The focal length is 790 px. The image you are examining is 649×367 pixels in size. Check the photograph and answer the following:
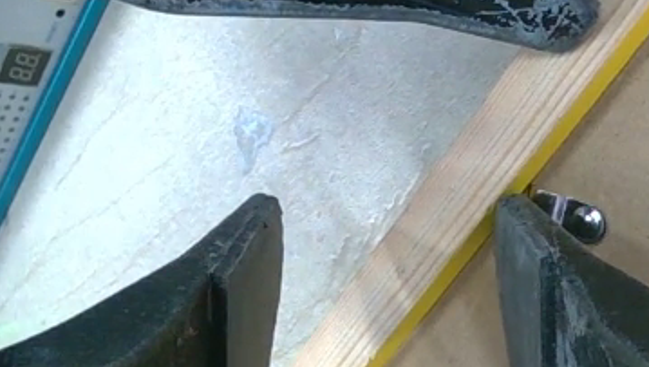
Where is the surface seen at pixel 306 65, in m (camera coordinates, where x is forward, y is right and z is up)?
(0.207, -0.004, 0.031)

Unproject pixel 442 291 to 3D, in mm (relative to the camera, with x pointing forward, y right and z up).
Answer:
(163, 25, -22)

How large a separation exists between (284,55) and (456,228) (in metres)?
0.08

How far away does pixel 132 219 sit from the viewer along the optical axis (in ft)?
0.86

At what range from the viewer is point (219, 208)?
0.759 feet

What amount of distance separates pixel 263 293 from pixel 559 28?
6.5 centimetres

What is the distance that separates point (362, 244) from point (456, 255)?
4.1 centimetres

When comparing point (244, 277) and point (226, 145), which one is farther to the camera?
point (226, 145)

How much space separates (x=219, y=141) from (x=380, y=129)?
62mm

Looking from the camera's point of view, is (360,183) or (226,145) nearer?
(360,183)

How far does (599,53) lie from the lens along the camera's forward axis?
0.430ft

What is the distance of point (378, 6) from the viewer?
0.12 m

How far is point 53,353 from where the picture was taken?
0.08 meters

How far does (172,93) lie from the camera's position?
248mm

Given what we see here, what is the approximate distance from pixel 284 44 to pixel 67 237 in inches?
4.90

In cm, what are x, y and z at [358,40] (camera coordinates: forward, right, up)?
(19.4, 0.9, 3.6)

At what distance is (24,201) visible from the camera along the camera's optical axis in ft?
1.03

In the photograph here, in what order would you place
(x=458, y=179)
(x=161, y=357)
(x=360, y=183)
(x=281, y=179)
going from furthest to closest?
1. (x=281, y=179)
2. (x=360, y=183)
3. (x=458, y=179)
4. (x=161, y=357)

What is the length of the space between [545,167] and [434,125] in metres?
0.04

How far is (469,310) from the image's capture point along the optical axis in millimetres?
159

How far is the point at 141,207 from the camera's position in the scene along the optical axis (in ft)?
0.85

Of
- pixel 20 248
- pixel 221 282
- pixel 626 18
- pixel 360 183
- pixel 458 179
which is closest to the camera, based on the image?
pixel 221 282

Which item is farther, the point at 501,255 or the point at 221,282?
the point at 501,255
